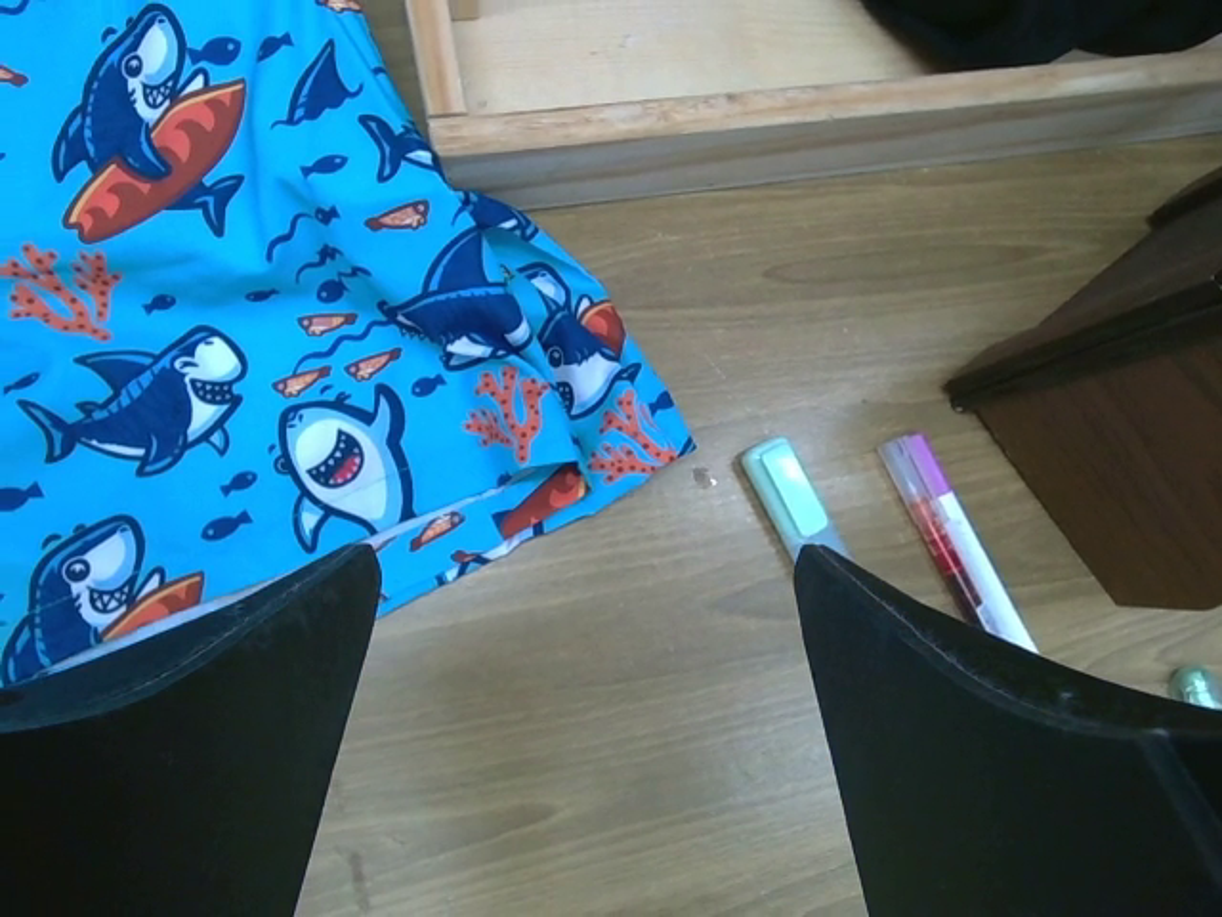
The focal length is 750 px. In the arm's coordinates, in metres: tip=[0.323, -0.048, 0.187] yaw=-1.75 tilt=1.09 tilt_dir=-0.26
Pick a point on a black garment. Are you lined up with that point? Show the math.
Black garment: at (961, 33)
Going straight down, the gripper lands at: (539, 596)
Gap right in the picture ≈ 0.191 m
Gap up in the picture ≈ 0.262 m
Picture right, in the arm's axes = (cos(yaw), sin(yaw)) = (cos(-1.75), sin(-1.75)) = (-0.178, -0.984)
Picture up, in the arm's axes = (-sin(yaw), cos(yaw)) = (0.984, -0.178)
Move = gap right · picture right + gap up · picture up = 0.191 · (-0.178, -0.984) + 0.262 · (0.984, -0.178) = (0.224, -0.235) m
Goal = tip + move = (0.323, -0.048) + (0.224, -0.235) = (0.547, -0.283) m
Length of the move = √(0.224² + (-0.235)²) = 0.325 m
Lined up (within 0.02 m)? 0.325 ≥ 0.02, so no
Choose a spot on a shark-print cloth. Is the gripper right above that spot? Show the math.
Shark-print cloth: at (287, 348)
Going straight down, the gripper lands at: (539, 596)
Gap right in the picture ≈ -0.108 m
Gap up in the picture ≈ 0.101 m
Picture right, in the arm's axes = (cos(yaw), sin(yaw)) = (cos(-1.75), sin(-1.75)) = (-0.178, -0.984)
Picture up, in the arm's axes = (-sin(yaw), cos(yaw)) = (0.984, -0.178)
Move = gap right · picture right + gap up · picture up = -0.108 · (-0.178, -0.984) + 0.101 · (0.984, -0.178) = (0.119, 0.088) m
Goal = tip + move = (0.323, -0.048) + (0.119, 0.088) = (0.442, 0.040) m
Length of the move = √(0.119² + 0.088²) = 0.148 m
Lined up (within 0.02 m)? 0.148 ≥ 0.02, so no
